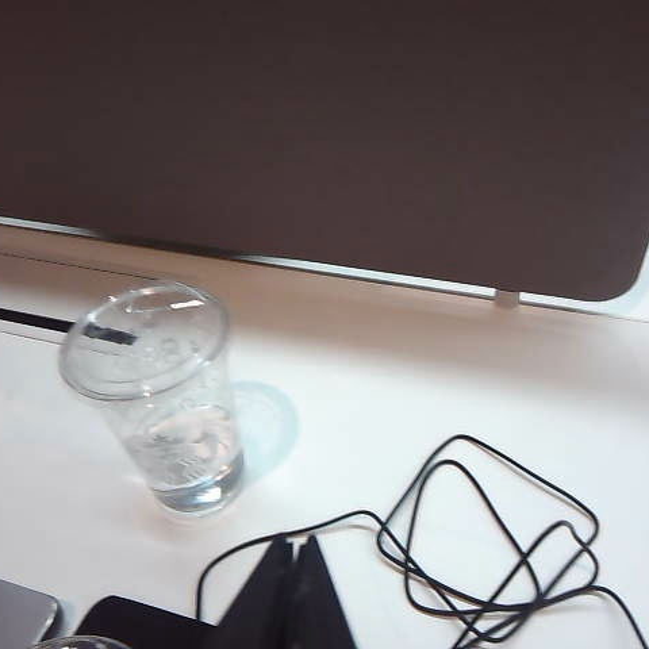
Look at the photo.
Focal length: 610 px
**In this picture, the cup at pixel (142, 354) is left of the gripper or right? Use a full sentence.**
The lateral correction needed for the cup at pixel (142, 354) is to the left.

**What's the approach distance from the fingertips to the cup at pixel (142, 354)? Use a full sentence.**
Along the gripper's pointing direction, the cup at pixel (142, 354) lies ahead of the fingertips by 8.6 in.

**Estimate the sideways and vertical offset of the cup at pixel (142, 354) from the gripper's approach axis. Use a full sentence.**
To line the gripper up with the cup at pixel (142, 354) in its own frame, it should move 4.5 in left and 4.5 in down.

